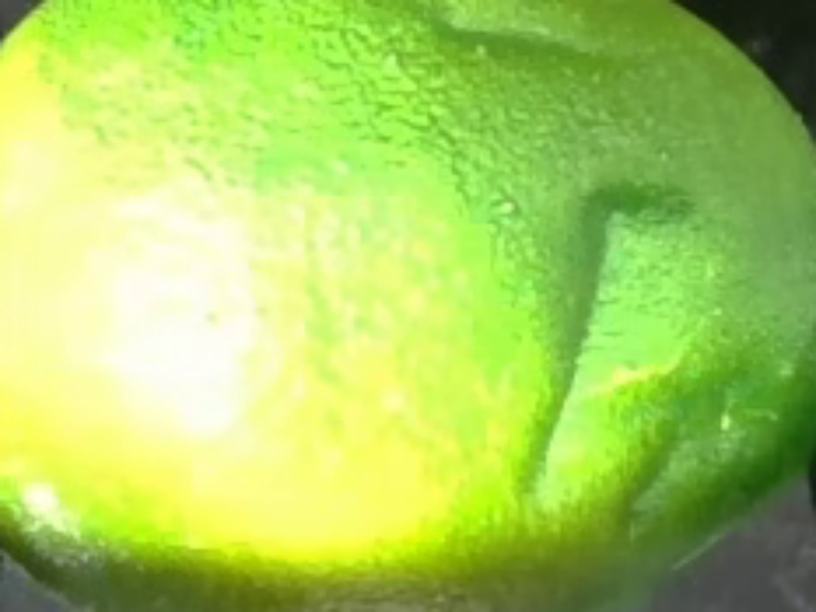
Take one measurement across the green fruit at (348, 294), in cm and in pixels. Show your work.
Actual size ≈ 6.2 cm
Opposite edges: (14, 557), (696, 21)
Apparent size = √((696 − 14)² + (557 − 21)²) = 867 px
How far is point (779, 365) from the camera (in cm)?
7.8
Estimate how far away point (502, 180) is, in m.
0.07
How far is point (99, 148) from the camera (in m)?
0.07
